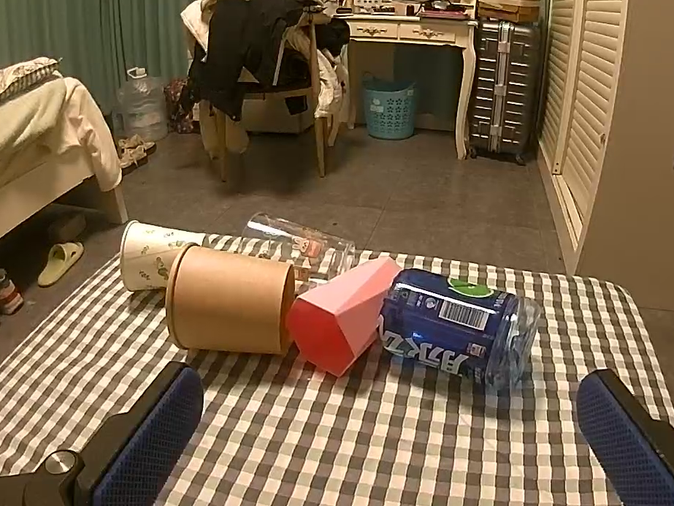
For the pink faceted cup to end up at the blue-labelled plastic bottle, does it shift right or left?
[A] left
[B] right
B
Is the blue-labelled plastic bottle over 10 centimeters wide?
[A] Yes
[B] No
B
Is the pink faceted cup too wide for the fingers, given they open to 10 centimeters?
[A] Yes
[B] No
B
